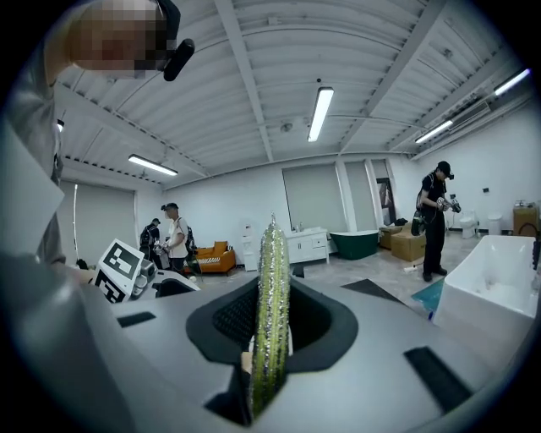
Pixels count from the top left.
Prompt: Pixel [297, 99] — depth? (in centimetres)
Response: Approximately 149.1cm.

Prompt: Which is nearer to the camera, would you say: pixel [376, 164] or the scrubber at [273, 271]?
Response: Looks like the scrubber at [273, 271].

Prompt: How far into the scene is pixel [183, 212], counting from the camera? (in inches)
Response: It's roughly 136.3in from the lens.

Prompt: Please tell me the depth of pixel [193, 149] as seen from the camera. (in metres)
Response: Maybe 2.249m.

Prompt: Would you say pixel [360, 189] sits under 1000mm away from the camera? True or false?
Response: False

